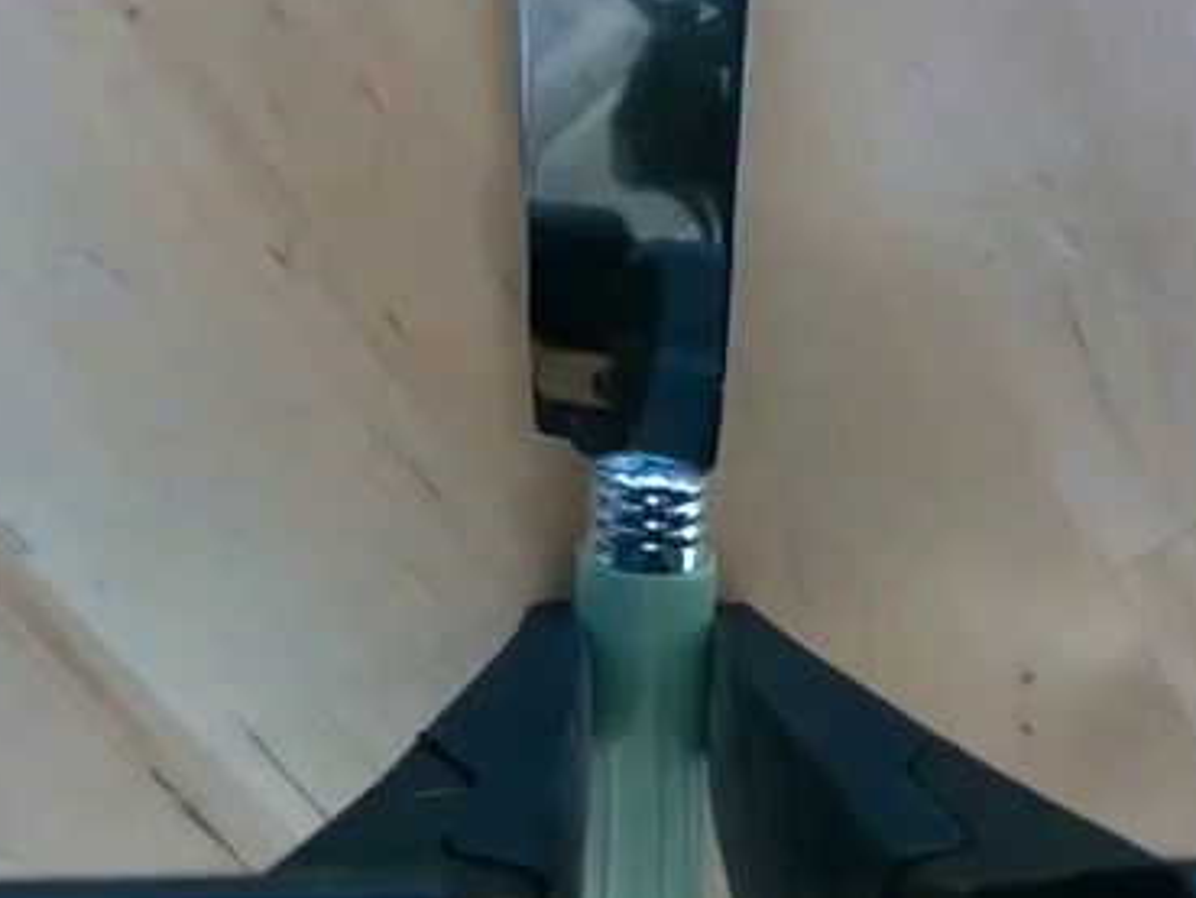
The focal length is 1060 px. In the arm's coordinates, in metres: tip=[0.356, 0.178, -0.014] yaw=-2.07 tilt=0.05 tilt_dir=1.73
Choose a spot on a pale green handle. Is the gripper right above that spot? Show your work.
Pale green handle: at (646, 614)
Where the gripper would land: (665, 662)
Offset right in the image ≈ -0.003 m
Offset up in the image ≈ 0.011 m
Image right, in the arm's axes = (cos(yaw), sin(yaw)) = (cos(-2.07), sin(-2.07)) = (-0.479, -0.878)
Image up, in the arm's axes = (-sin(yaw), cos(yaw)) = (0.878, -0.479)
Move = offset right · image right + offset up · image up = -0.003 · (-0.479, -0.878) + 0.011 · (0.878, -0.479) = (0.011, -0.003) m
New position = tip + move = (0.356, 0.178) + (0.011, -0.003) = (0.367, 0.175) m
Length of the move = √(0.011² + (-0.003)²) = 0.011 m
Lined up (within 0.02 m)? 0.011 < 0.02, so yes
